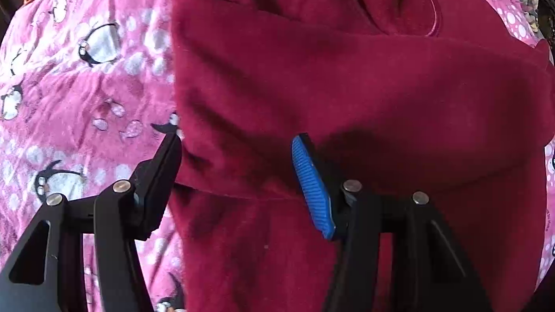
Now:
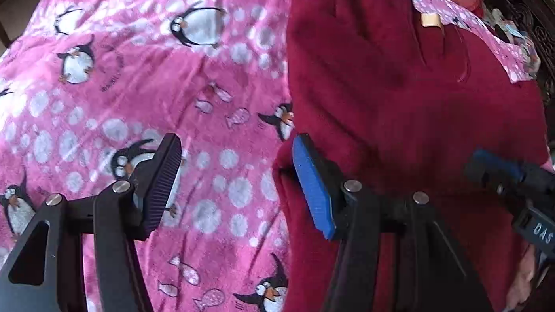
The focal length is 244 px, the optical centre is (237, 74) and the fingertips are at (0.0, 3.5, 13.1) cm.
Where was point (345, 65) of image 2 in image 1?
[240, 51]
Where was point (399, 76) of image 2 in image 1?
[330, 47]
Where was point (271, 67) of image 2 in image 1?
[166, 71]
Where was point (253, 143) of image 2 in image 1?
[146, 156]
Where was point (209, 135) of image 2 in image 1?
[104, 152]
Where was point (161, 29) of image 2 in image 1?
[73, 56]
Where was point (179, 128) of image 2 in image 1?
[81, 148]
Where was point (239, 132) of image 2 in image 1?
[132, 146]
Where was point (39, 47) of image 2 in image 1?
out of view
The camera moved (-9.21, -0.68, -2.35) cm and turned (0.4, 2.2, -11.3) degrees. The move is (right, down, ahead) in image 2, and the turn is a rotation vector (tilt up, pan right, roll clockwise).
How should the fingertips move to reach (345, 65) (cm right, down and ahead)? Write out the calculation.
Same point in image 1: (240, 51)
Lens distortion: too large to triangulate
Depth ≈ 19.0 cm
Right of the camera ≈ 9.1 cm
Down from the camera ≈ -0.8 cm
From the fingertips = (right, down, depth) - fingertips = (9.1, -0.8, 19.0) - (0.0, 3.5, 13.1) = (9.1, -4.3, 5.9) cm
Would the fingertips close on that exact spot? no
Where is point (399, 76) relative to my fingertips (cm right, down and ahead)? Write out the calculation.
Same point in image 1: (330, 47)
Lens distortion: too large to triangulate
Depth ≈ 19.5 cm
Right of the camera ≈ 15.5 cm
Down from the camera ≈ 0.2 cm
From the fingertips = (right, down, depth) - fingertips = (15.5, 0.2, 19.5) - (0.0, 3.5, 13.1) = (15.5, -3.3, 6.4) cm
Would the fingertips close on that exact spot? no
